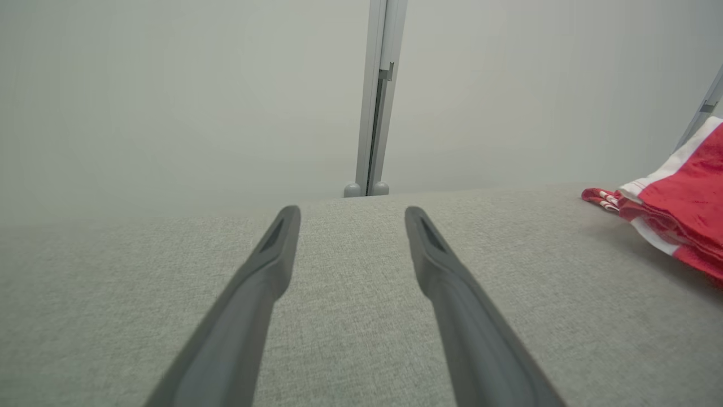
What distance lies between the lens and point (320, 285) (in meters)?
0.200

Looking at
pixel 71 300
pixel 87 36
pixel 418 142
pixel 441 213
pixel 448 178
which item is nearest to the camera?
pixel 71 300

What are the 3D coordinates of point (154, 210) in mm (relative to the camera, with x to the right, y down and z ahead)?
(-436, 37, 574)

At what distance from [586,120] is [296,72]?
77.3 centimetres

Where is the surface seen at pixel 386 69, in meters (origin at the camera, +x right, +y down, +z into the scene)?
(0.051, -0.250, 0.557)

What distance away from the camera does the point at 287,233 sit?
8.7 centimetres

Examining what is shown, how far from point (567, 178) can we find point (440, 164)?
1.479ft

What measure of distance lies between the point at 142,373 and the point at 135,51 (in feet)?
1.701

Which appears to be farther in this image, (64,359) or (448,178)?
(448,178)

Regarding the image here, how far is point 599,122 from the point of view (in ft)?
2.478

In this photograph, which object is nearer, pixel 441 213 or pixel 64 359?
pixel 64 359

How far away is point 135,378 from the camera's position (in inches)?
5.34

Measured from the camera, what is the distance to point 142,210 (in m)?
0.563

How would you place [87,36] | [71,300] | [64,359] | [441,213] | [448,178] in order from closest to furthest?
[64,359], [71,300], [441,213], [87,36], [448,178]

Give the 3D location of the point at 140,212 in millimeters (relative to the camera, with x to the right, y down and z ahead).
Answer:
(-460, 41, 564)

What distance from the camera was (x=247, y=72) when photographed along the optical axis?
0.497 metres

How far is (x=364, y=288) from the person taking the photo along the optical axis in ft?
0.653

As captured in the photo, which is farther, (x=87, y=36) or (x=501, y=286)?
(x=87, y=36)

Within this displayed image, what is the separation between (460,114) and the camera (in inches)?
25.31

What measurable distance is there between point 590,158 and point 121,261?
1078mm

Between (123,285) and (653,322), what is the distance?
38.1 cm

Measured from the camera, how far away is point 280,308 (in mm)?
179

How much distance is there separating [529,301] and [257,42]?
538 mm
